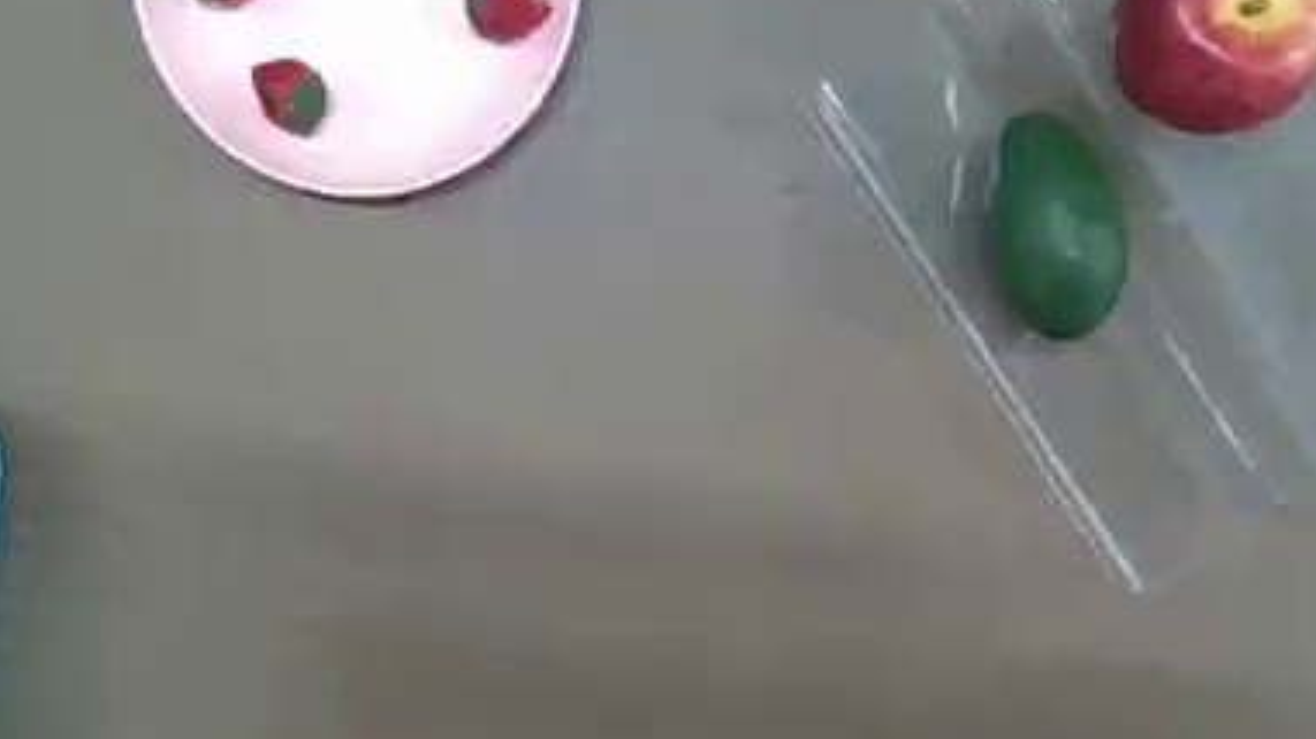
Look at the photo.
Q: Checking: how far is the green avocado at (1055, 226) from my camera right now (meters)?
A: 0.558
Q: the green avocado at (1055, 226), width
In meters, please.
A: 0.058
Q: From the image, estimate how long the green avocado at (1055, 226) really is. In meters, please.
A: 0.096
